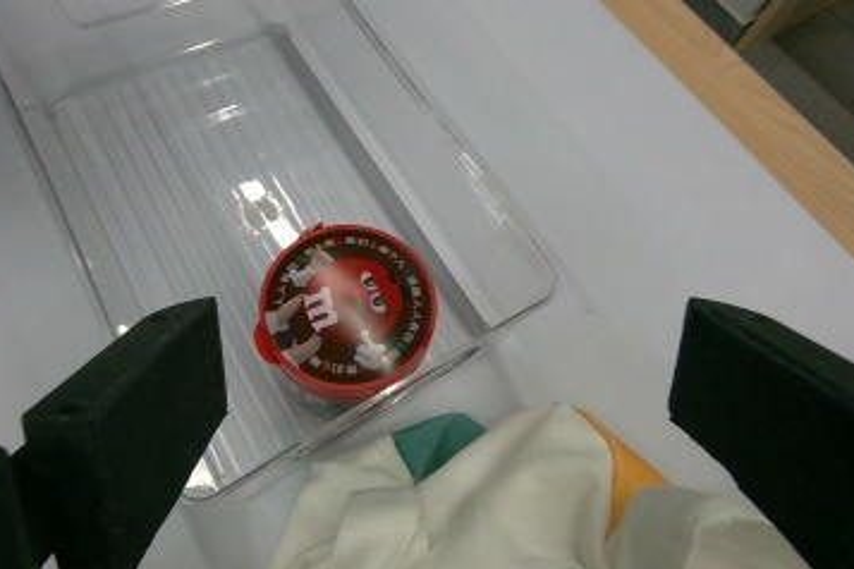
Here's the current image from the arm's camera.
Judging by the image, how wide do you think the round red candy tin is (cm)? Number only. 6.4
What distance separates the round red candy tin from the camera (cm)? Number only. 18.1
